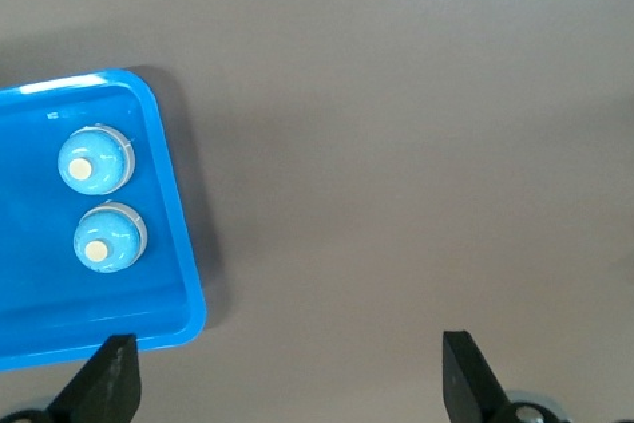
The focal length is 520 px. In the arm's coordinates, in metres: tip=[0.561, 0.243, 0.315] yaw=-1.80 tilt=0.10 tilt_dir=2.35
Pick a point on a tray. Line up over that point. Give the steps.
Tray: at (177, 233)
Spot straight below the gripper: (327, 149)
Offset right in the picture ~ -0.133 m
Offset up in the picture ~ -0.071 m
Picture right, in the arm's axes = (cos(yaw), sin(yaw)) = (cos(-1.80), sin(-1.80)) = (-0.227, -0.974)
Picture up, in the arm's axes = (-sin(yaw), cos(yaw)) = (0.974, -0.227)
Move = offset right * picture right + offset up * picture up = -0.133 * (-0.227, -0.974) + (-0.071) * (0.974, -0.227) = (-0.039, 0.146) m
Target = tip + move = (0.561, 0.243) + (-0.039, 0.146) = (0.522, 0.389) m
Distance to move = sqrt((-0.039)**2 + 0.146**2) = 0.151 m
Lined up before the move (within 0.02 m)? 0.151 >= 0.02, so no
